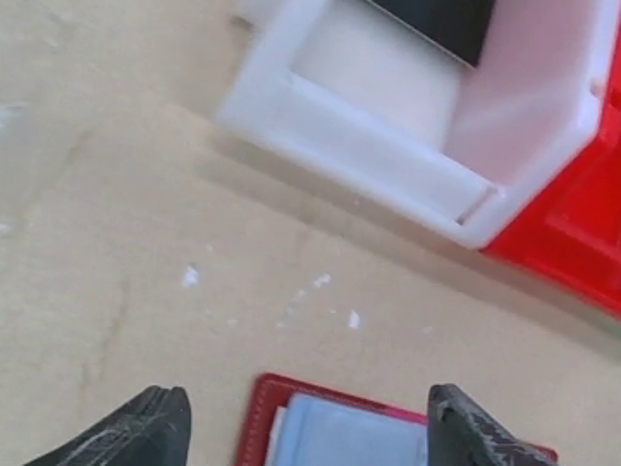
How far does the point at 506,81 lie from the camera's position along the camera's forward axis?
0.306 metres

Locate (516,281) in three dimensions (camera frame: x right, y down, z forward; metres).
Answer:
(0.098, 0.023, 0.345)

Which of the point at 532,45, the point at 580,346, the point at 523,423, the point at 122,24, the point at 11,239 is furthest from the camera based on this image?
the point at 580,346

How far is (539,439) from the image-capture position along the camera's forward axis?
0.341m

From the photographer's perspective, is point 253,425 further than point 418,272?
No

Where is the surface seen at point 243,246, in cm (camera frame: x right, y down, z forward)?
(-2.5, 0.6, 27.9)

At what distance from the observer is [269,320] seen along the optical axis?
0.281m

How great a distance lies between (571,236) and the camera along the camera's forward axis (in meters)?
0.300

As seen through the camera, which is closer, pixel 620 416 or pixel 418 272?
pixel 418 272

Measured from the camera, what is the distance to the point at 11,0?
0.820 feet

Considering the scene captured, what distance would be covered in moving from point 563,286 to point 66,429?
20.8cm

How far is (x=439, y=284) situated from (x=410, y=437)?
6.8 cm

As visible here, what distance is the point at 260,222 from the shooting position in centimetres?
28.4

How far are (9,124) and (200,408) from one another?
11.5 centimetres

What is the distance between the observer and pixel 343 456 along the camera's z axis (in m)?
0.283

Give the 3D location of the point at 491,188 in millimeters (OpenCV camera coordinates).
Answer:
(69, -17, 280)

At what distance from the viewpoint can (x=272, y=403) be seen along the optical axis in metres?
0.276

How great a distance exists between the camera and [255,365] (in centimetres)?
27.7

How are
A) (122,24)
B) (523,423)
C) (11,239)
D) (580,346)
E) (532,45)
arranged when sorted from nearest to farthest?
(11,239) → (122,24) → (532,45) → (523,423) → (580,346)

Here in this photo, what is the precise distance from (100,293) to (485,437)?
0.176 metres

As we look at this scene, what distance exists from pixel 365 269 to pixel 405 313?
0.089 ft

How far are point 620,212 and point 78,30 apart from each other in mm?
275

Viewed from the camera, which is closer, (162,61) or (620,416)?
(162,61)
